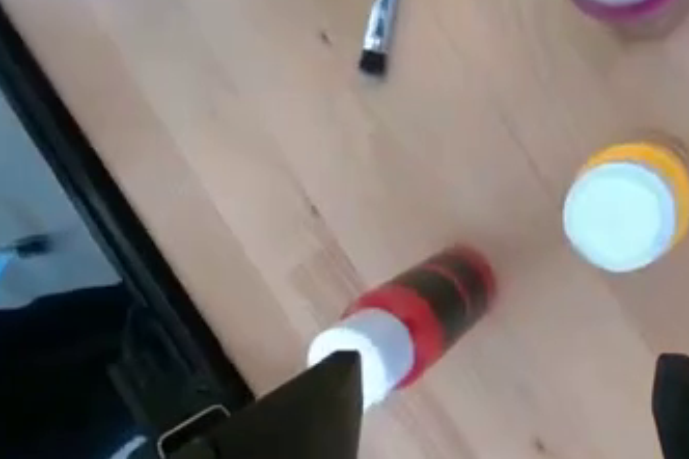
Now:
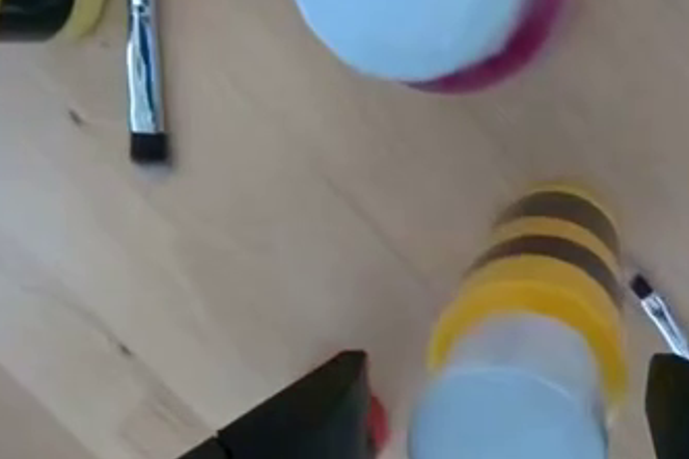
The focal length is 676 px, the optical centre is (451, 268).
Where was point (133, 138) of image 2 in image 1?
[364, 54]
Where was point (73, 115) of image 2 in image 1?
[324, 36]
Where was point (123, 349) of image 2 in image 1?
[313, 210]
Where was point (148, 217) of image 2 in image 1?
[357, 114]
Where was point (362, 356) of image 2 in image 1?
on the gripper
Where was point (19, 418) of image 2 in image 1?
[221, 254]
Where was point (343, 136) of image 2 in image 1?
[510, 74]
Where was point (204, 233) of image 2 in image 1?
[394, 131]
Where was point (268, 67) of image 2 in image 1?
[468, 20]
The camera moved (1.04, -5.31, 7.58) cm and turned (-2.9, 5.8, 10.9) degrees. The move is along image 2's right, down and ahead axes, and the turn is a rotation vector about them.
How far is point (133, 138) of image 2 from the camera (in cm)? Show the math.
Same point in image 1: (364, 54)
Lens distortion: small
Without the rotation = (364, 54) rotated by (2.9, -5.8, -10.9) degrees = (247, 39)
Shift in x = 247 - 133 = 114 px
Pixels from centre = 247 - 451 = -204 px
Depth = (focal length * move right - pixels from centre * move ahead) / shift = (676 * 1.04 - (-204) * 7.58) / 114 = (703.04 - (-1546.32)) / 114 = 2249.36 / 114 = 19.7 cm
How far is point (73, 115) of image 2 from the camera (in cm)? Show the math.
Same point in image 1: (324, 36)
Lens distortion: small
Without the rotation = (324, 36) rotated by (2.9, -5.8, -10.9) degrees = (201, 26)
Shift in x = 201 - 73 = 128 px
Pixels from centre = 201 - 451 = -250 px
Depth = (focal length * move right - pixels from centre * move ahead) / shift = (676 * 1.04 - (-250) * 7.58) / 128 = (703.04 - (-1895)) / 128 = 2598.04 / 128 = 20.3 cm
